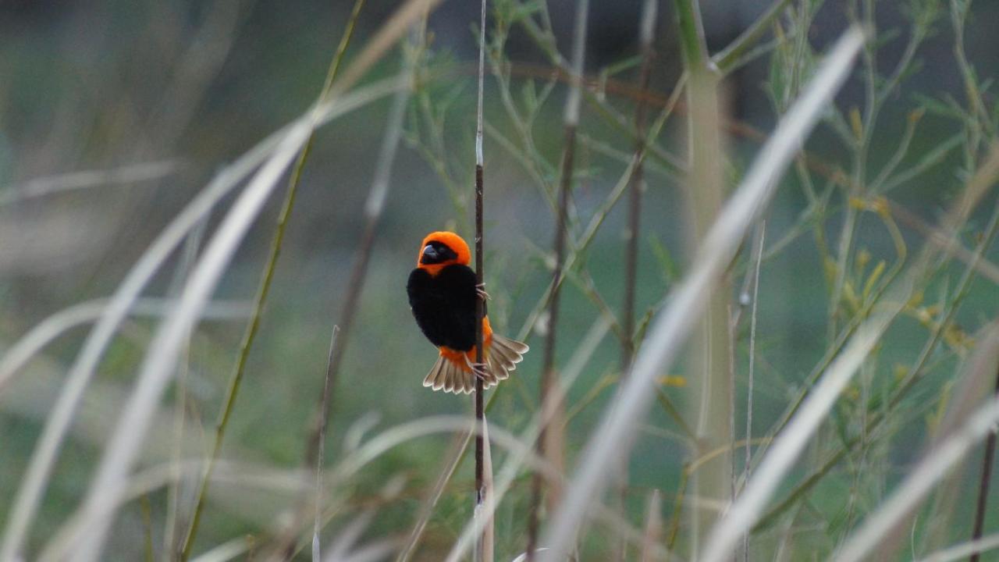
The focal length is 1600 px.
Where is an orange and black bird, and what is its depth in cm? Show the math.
Pixel: (456, 318)
Opposite edges: (428, 234), (484, 386)
Apparent size = √((484 − 428)² + (386 − 234)²) = 162 px
True size ≈ 10.8 cm
Distance from the camera = focal length × true size ÷ apparent size = 1600 × 10.8 ÷ 162 = 106.7 cm
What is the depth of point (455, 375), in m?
1.178
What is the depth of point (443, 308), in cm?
105.7
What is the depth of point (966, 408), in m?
0.702
